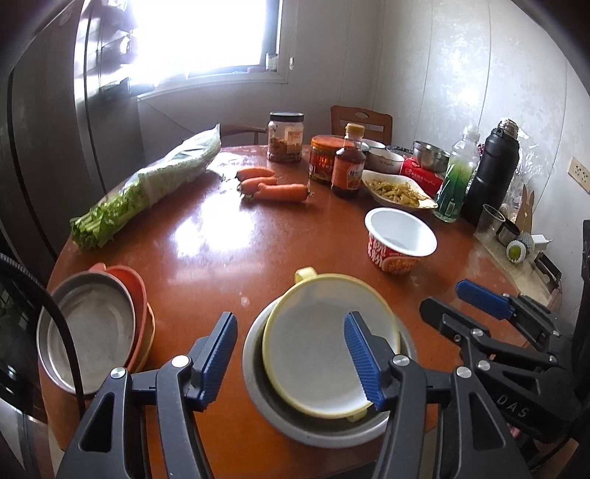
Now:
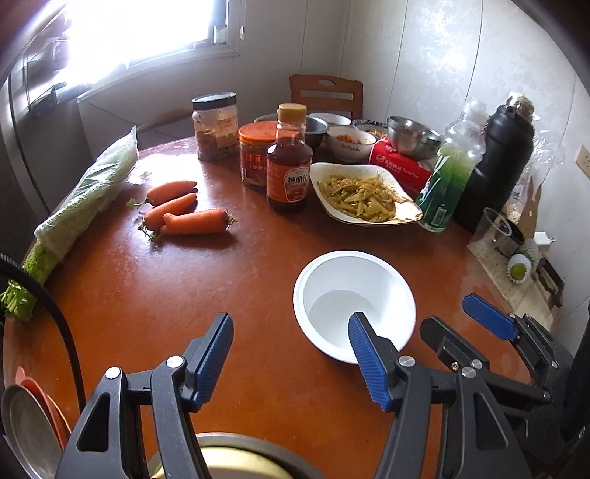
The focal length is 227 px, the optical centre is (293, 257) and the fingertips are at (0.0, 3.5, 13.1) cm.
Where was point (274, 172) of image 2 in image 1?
[341, 166]
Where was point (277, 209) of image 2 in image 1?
[338, 194]
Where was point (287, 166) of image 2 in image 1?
[350, 163]
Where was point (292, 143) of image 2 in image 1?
[354, 148]
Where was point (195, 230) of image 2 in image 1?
[281, 198]
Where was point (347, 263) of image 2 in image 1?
[391, 215]
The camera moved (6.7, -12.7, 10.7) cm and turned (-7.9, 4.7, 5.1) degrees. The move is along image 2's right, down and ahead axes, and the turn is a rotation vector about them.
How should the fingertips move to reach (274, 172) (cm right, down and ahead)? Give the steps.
Same point in image 1: (341, 166)
Lens distortion: too large to triangulate
Estimated depth ≈ 28.2 cm
Right of the camera ≈ -2.4 cm
Down from the camera ≈ -11.2 cm
Offset = (right, down, depth) − fingertips = (-2.4, -11.2, 28.2) − (0.0, 3.5, 13.1) = (-2.4, -14.7, 15.1) cm
Between the fingers? no
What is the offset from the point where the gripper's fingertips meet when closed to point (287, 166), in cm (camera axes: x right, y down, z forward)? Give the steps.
Same point in image 1: (350, 163)
Lens distortion: too large to triangulate
Estimated depth ≈ 27.1 cm
Right of the camera ≈ -0.8 cm
Down from the camera ≈ -11.6 cm
Offset = (right, down, depth) − fingertips = (-0.8, -11.6, 27.1) − (0.0, 3.5, 13.1) = (-0.8, -15.1, 14.0) cm
Between the fingers? no
